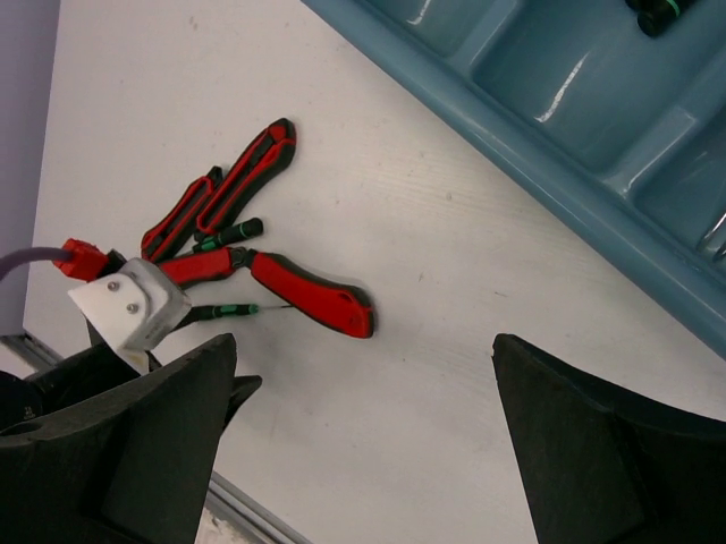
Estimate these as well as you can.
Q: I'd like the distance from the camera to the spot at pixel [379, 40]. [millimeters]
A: 260
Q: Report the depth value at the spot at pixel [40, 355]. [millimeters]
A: 670
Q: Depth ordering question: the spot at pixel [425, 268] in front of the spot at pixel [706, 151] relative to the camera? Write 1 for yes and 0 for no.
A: 0
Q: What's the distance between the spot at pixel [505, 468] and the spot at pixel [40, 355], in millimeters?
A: 694
